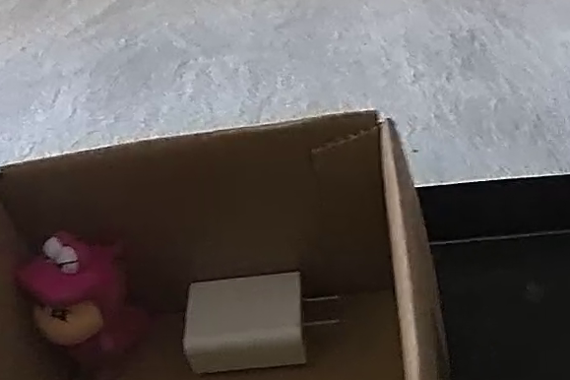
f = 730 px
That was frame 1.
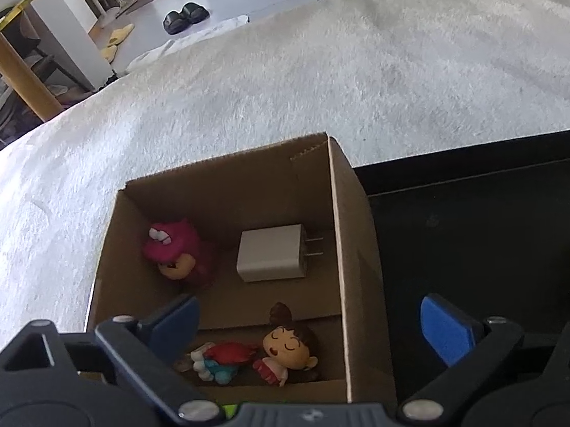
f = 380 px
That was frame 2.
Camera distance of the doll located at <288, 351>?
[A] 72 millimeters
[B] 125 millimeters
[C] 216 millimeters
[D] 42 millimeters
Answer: [C]
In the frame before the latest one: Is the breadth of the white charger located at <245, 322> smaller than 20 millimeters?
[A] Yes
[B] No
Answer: [B]
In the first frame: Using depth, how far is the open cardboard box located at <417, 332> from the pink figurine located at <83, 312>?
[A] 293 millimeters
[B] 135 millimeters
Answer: [B]
